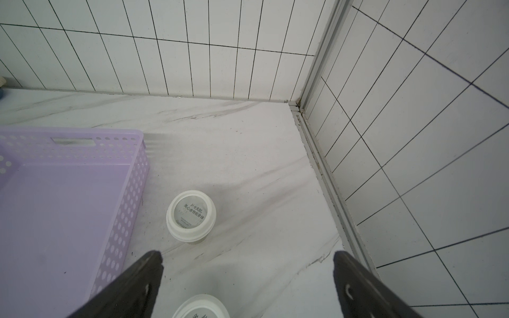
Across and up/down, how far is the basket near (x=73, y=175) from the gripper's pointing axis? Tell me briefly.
The gripper should go 0.345 m left and 0.094 m down.
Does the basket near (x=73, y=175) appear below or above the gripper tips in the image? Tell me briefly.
The basket near (x=73, y=175) appears above the gripper tips in the image.
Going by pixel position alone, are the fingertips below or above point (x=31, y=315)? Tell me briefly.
In the shot, the fingertips are above point (x=31, y=315).
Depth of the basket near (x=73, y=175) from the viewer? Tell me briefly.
Roughly 0.348 m.
